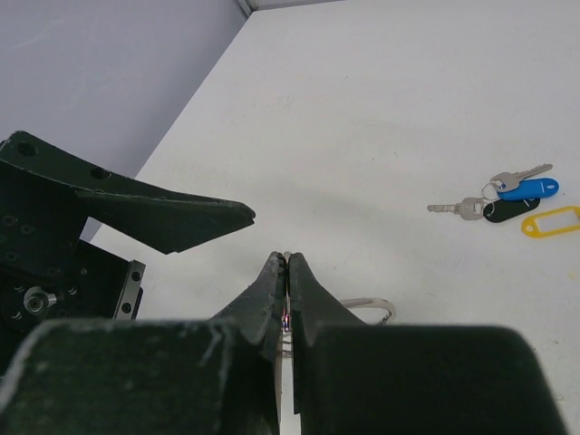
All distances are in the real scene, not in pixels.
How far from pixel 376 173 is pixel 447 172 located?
0.259 feet

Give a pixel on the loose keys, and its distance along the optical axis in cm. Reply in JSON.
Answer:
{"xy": [507, 196], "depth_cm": 33.1}

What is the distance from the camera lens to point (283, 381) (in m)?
0.084

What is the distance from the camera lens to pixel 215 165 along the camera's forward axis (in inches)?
22.89

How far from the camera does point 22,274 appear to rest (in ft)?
0.520

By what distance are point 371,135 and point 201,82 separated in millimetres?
504

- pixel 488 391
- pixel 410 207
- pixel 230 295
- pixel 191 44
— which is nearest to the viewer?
pixel 488 391

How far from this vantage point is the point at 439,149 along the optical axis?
1.297 feet

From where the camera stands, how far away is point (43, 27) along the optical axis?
0.566m

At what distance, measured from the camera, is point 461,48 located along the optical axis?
0.448 meters

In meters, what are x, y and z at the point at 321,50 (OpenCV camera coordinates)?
(0.050, -0.286, 0.591)

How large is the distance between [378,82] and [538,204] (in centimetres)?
26.9

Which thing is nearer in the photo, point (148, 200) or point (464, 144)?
point (148, 200)

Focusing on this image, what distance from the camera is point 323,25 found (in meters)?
0.622

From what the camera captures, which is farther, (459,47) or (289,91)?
(289,91)

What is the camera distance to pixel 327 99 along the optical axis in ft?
1.725

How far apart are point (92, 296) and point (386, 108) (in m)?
0.405

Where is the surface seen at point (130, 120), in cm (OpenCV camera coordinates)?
(-32.5, -20.2, 70.9)
